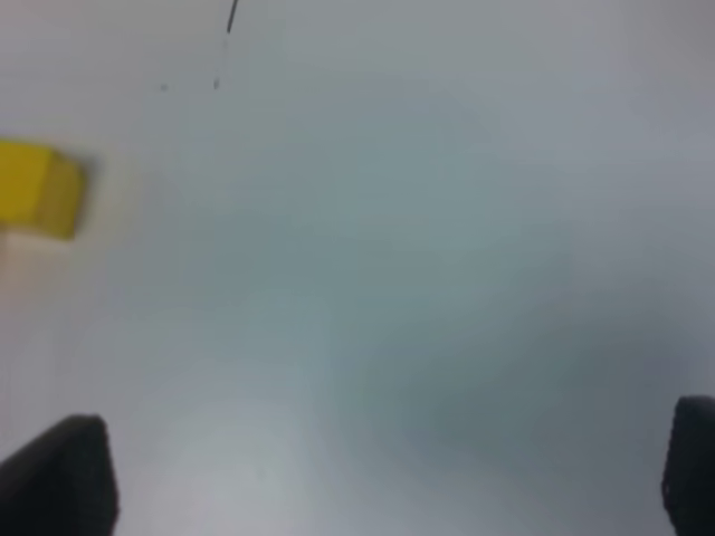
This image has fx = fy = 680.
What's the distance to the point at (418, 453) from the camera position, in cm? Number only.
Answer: 32.2
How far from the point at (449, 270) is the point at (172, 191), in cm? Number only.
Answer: 14.7
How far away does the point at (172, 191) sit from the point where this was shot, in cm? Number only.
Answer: 35.1
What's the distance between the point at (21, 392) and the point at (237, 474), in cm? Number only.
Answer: 11.1
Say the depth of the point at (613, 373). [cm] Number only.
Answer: 33.0
